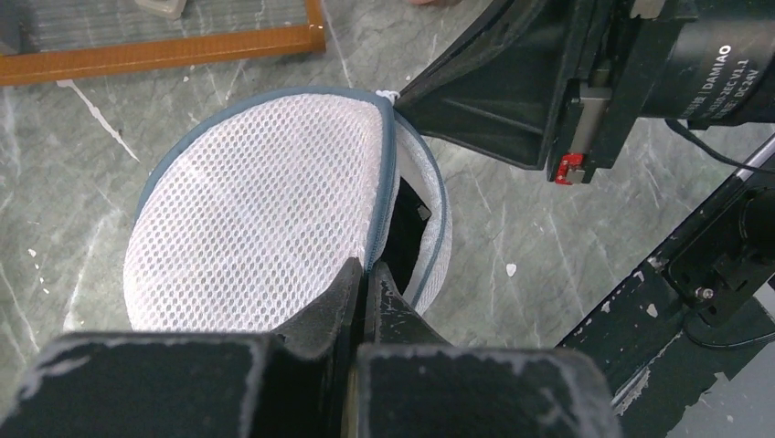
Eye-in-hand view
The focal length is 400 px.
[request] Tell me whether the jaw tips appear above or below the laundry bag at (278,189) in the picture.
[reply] The jaw tips appear below the laundry bag at (278,189) in the picture.
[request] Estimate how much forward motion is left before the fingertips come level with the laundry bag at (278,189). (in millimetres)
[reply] 42 millimeters ahead.
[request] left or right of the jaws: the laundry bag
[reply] Left, no doubt.
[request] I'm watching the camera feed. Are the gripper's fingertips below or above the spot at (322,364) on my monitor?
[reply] The gripper's fingertips appear above the spot at (322,364) in the image.
